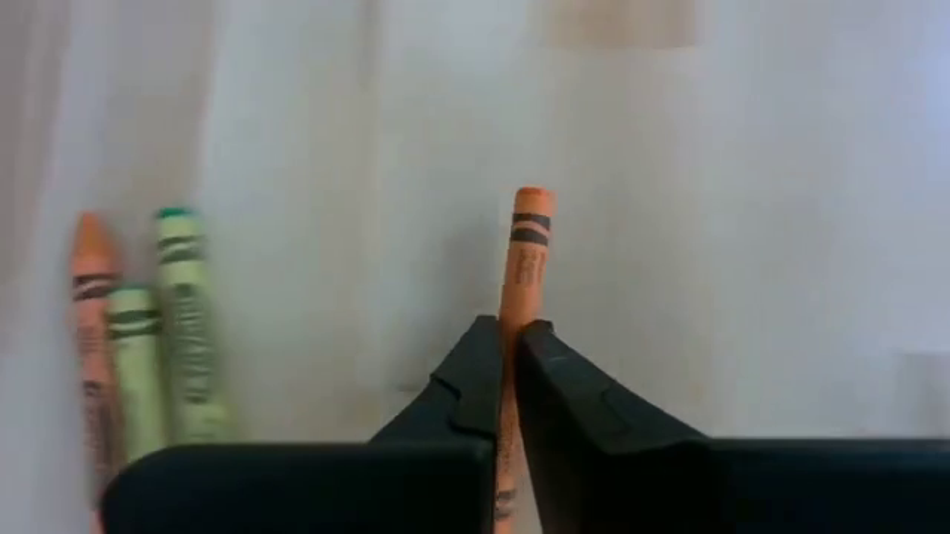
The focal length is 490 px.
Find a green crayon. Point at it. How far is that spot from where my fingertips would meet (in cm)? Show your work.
Where the fingertips would meet: at (519, 347), depth ≈ 10.9 cm
Green crayon: at (134, 309), depth ≈ 11.7 cm
Ahead = object depth - fingertip depth = 11.7 - 10.9 = 0.8 cm
Right of the fingertips ≈ -9.3 cm
Down from the fingertips ≈ -0.8 cm
Straight-line distance = √(ahead² + right² + down²) = √(0.8² + (-9.3)² + (-0.8)²) = 9.4 cm
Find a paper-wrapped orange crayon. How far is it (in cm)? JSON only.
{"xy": [532, 215], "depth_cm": 10.3}
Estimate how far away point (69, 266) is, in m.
0.126
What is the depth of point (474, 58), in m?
0.132
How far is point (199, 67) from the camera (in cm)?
13.5
